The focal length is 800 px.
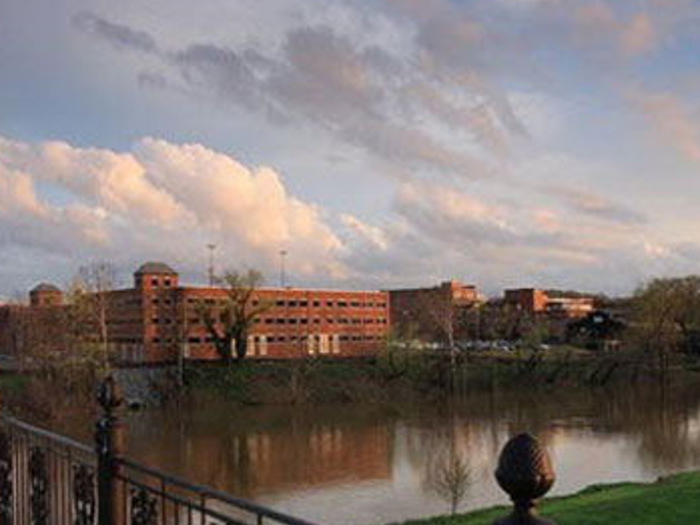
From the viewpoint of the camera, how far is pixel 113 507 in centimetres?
369

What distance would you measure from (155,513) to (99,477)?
524 millimetres

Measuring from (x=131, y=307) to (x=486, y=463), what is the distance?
35.6 m

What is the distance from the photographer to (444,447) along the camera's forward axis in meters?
26.6

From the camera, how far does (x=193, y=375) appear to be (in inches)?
1910

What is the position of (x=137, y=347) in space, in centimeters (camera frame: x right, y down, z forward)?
(-1405, 563, 5161)

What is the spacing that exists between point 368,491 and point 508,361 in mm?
33961

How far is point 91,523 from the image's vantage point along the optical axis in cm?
408

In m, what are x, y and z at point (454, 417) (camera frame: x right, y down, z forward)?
(4.60, 6.92, 35.73)

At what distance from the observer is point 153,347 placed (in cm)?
5237

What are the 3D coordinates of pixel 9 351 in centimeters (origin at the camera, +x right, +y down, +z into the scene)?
(-2398, 626, 5420)

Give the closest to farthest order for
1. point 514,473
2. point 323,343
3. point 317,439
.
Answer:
1. point 514,473
2. point 317,439
3. point 323,343

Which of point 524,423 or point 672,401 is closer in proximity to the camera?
point 524,423

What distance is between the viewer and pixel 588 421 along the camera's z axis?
33.4 m

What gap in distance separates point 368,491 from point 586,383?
110 ft

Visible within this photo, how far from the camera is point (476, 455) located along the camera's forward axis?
25414 millimetres

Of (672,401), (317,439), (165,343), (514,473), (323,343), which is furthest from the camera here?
(323,343)

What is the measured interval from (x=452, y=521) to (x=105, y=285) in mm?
40331

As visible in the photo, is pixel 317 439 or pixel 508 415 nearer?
pixel 317 439

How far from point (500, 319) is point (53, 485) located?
227ft

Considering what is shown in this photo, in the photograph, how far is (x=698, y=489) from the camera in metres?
14.4

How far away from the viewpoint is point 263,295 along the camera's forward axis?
57998 mm

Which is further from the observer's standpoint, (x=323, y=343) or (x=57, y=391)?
(x=323, y=343)
